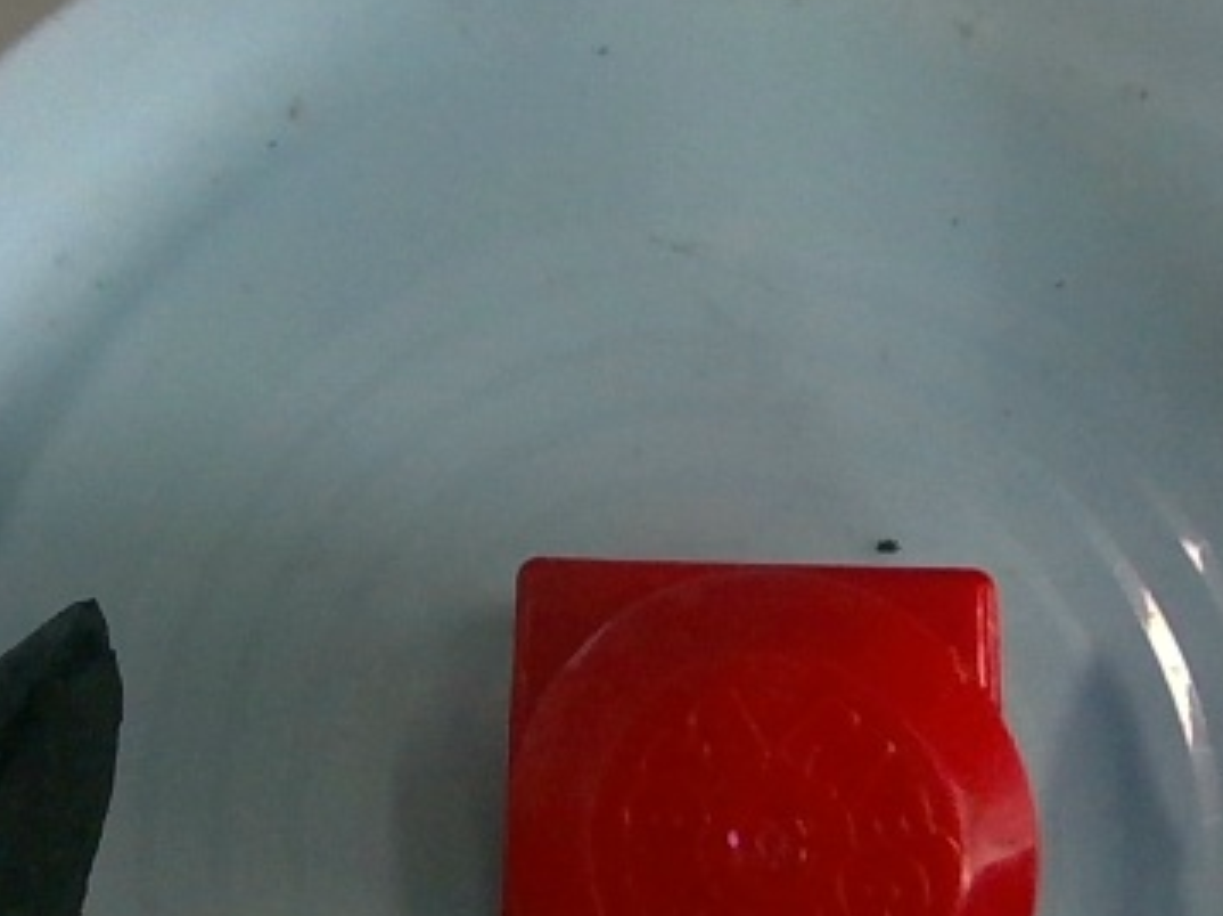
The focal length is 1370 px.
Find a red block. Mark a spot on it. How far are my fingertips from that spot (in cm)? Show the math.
Where the fingertips would meet: pixel (681, 645), depth ≈ 10.1 cm
Red block: pixel (760, 835), depth ≈ 7.3 cm
Ahead = object depth - fingertip depth = 7.3 - 10.1 = -2.8 cm
Right of the fingertips ≈ 0.2 cm
Down from the fingertips ≈ 0.4 cm
Straight-line distance = √(ahead² + right² + down²) = √((-2.8)² + 0.2² + 0.4²) = 2.8 cm
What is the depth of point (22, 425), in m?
0.131
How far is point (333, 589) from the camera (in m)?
0.128
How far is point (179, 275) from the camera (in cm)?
13.6
